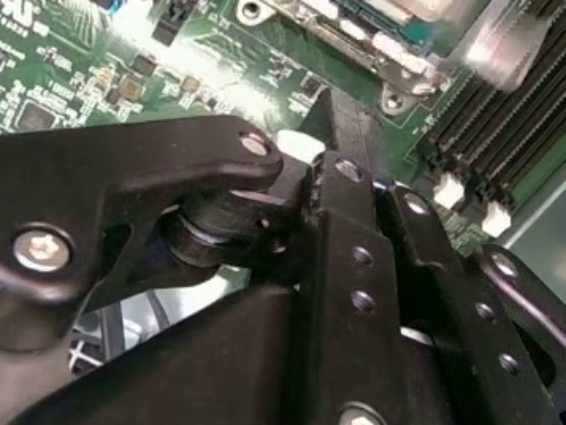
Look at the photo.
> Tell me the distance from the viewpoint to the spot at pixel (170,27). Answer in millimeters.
The camera is 183 millimeters from the spot at pixel (170,27).
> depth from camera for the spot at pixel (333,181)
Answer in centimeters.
Approximately 12 centimeters.
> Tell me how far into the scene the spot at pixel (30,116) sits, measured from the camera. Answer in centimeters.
Roughly 22 centimeters.
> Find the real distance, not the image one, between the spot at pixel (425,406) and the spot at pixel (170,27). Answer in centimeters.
Somewhere around 14 centimeters.
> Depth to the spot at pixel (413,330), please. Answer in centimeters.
About 10 centimeters from the camera.
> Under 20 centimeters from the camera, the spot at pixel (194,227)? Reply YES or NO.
YES
